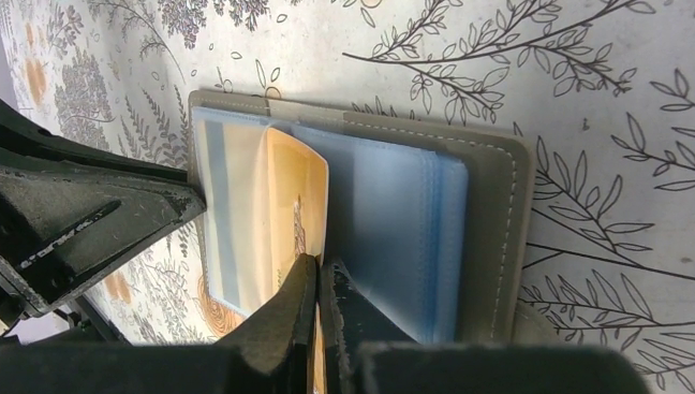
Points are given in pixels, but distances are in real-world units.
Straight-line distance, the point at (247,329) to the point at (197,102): 15 cm.
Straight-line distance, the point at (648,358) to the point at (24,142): 24 cm.
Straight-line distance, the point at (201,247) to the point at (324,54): 12 cm.
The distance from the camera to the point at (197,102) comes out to 21 cm.
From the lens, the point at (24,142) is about 20 cm away.
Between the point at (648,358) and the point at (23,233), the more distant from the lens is the point at (23,233).
